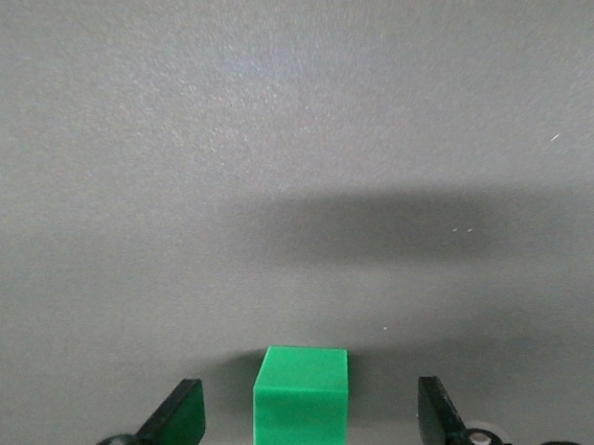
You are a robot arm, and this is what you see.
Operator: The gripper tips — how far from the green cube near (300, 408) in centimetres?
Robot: About 1.2 cm
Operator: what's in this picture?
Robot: a bright green block sits on a plain grey surface between the two black fingers of a gripper, with soft shadows around it.
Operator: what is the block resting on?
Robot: a plain grey surface
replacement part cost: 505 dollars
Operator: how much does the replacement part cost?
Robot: the replacement part costs 505 dollars.
